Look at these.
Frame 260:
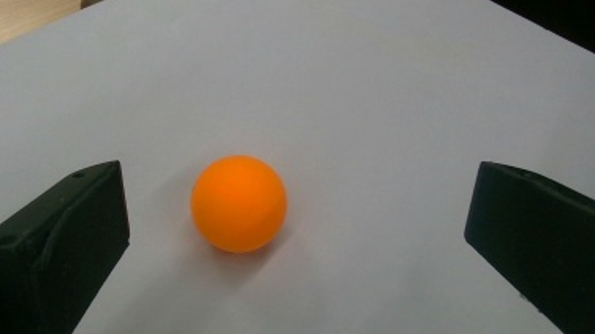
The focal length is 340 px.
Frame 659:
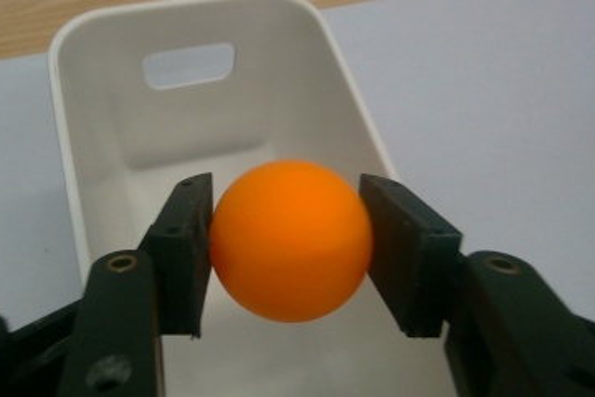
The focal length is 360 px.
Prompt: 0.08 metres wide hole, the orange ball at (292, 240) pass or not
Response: yes

